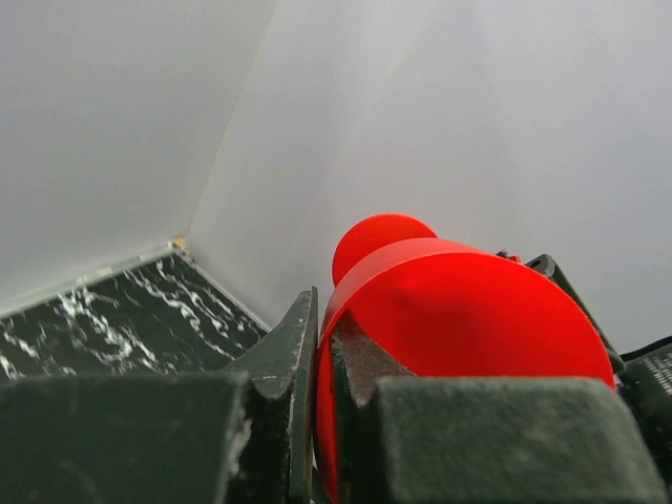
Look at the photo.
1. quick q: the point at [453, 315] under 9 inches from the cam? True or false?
True.
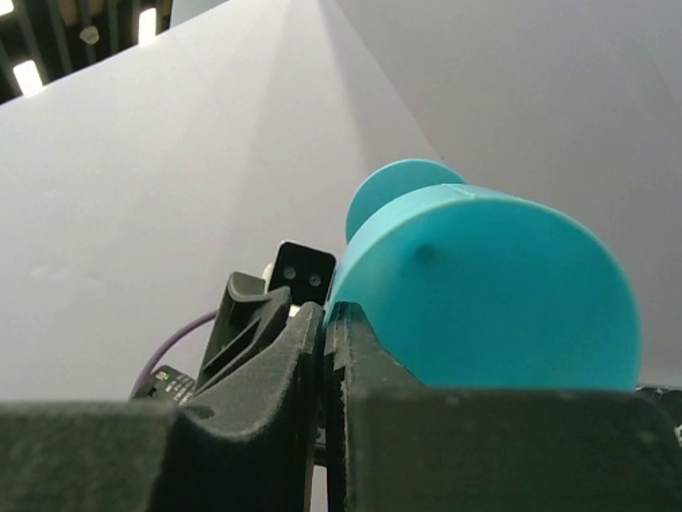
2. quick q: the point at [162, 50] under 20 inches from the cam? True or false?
False.
